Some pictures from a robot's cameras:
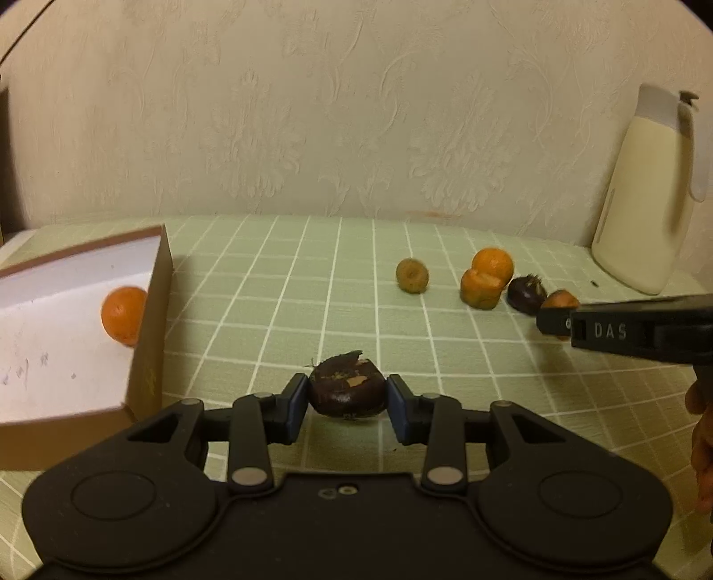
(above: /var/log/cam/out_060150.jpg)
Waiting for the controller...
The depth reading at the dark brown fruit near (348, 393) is 140 mm.
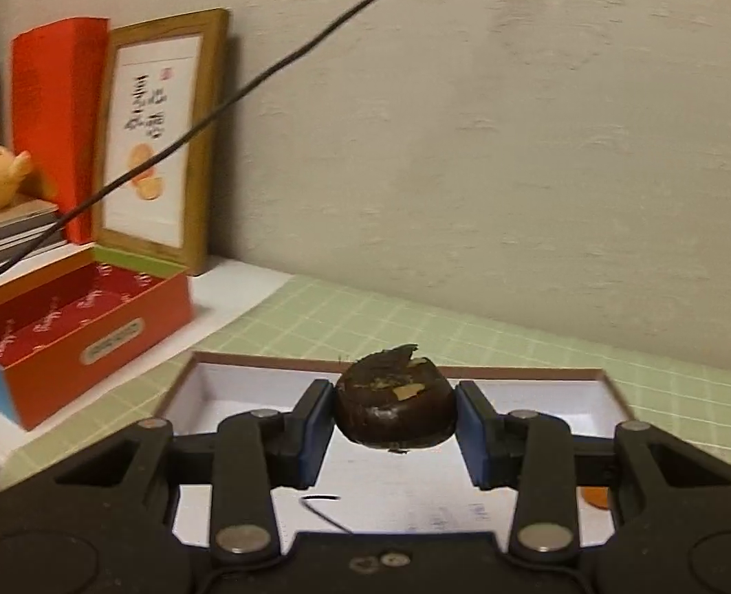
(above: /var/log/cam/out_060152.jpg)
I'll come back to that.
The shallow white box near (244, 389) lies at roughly 402 mm from the camera.
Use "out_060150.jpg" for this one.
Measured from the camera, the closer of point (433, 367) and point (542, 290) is point (433, 367).
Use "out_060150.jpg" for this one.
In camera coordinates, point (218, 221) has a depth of 369 mm.
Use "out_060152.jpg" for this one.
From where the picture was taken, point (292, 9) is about 557 mm away.
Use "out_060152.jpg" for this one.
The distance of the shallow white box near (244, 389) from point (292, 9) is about 453 mm.
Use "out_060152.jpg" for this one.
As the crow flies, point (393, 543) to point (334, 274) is 604 mm.
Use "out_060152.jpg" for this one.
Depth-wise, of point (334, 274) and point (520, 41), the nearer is point (520, 41).
